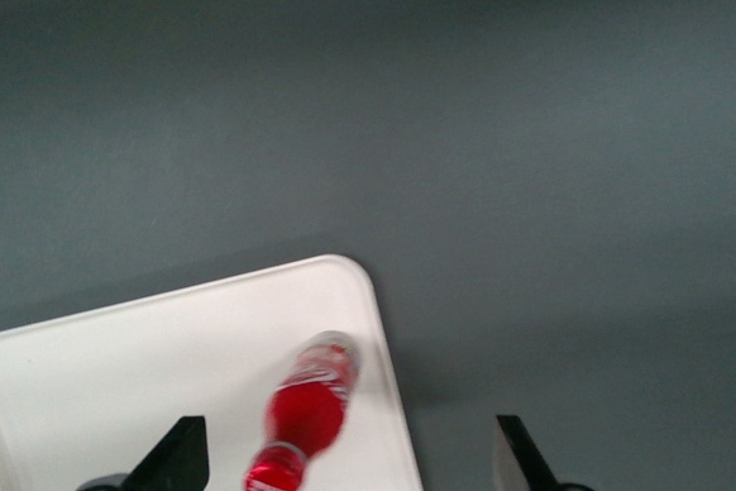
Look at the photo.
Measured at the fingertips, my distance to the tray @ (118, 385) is 0.349 m.
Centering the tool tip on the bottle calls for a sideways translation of 0.030 m to the left.
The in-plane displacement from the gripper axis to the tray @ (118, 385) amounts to 0.217 m to the left and 0.092 m down.
